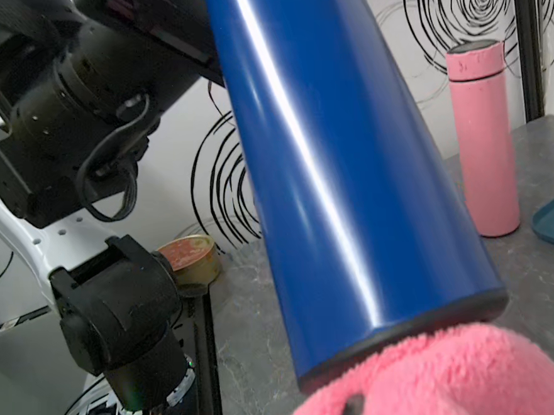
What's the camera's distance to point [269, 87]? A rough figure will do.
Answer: 135 mm from the camera.
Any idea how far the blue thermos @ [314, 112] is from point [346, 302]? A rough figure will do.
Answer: That's roughly 53 mm.
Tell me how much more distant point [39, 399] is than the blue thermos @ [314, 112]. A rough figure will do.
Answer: Point [39, 399] is 428 mm farther back.
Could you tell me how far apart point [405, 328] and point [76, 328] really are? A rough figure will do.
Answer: Roughly 348 mm.
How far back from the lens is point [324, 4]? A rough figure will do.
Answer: Roughly 139 mm from the viewpoint.
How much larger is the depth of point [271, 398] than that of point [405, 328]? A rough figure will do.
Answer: by 323 mm
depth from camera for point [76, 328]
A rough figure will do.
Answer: Maybe 387 mm.
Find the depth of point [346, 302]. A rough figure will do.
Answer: Point [346, 302] sits about 103 mm away.
